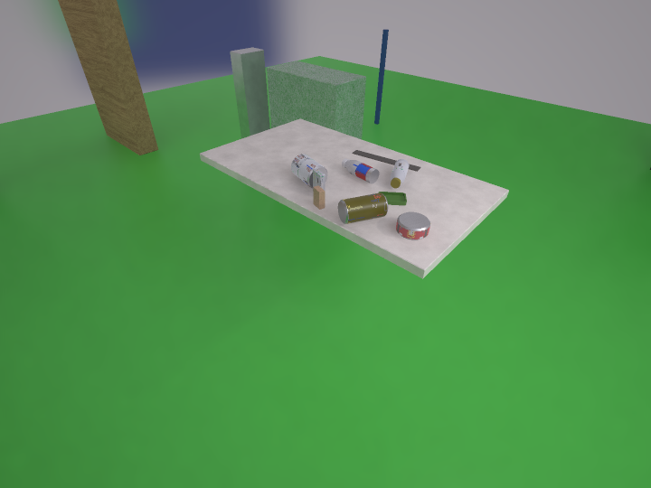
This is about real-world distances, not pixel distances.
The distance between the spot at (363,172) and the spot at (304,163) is 187 mm.
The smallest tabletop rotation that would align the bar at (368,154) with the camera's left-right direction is 33°.
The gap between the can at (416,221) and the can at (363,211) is 35 mm.
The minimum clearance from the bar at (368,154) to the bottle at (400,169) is 28 mm.
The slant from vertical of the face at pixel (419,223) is 89°.
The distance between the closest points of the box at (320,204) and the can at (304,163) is 69 mm.
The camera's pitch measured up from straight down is 52°.
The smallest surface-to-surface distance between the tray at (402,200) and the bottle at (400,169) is 28 mm.
